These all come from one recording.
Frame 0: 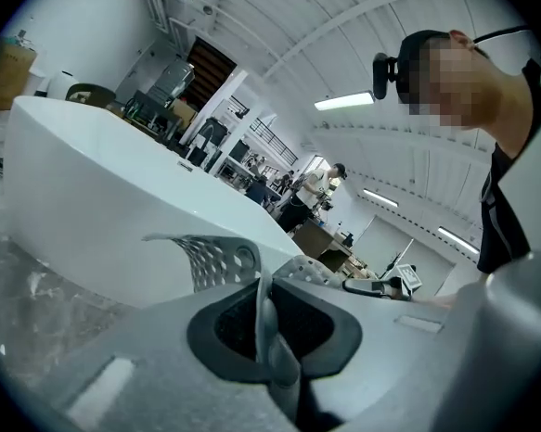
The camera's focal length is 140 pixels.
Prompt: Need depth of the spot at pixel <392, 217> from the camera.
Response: about 431 centimetres

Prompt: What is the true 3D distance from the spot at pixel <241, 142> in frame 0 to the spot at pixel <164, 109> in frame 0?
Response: about 182 centimetres

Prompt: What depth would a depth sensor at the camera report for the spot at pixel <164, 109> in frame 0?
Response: about 166 centimetres

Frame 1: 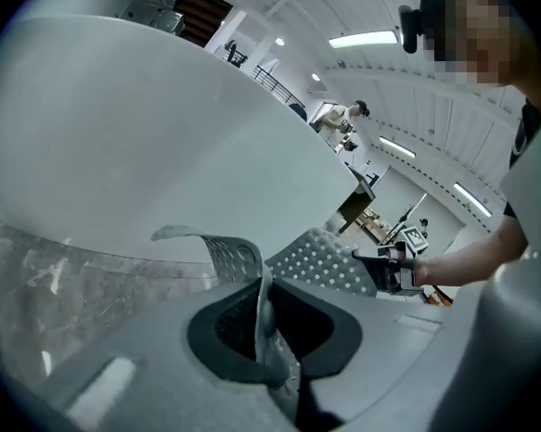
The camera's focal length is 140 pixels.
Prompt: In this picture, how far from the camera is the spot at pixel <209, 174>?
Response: about 29 centimetres

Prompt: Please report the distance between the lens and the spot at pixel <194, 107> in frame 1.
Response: about 19 centimetres

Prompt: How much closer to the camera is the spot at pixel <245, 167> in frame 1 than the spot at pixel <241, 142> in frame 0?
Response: 282 centimetres

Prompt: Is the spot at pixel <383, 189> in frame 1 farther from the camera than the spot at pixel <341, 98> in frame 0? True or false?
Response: true

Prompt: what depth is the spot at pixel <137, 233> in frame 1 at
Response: about 30 centimetres

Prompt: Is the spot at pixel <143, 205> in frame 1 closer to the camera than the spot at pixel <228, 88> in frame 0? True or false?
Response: true

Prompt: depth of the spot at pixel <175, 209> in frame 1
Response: about 31 centimetres

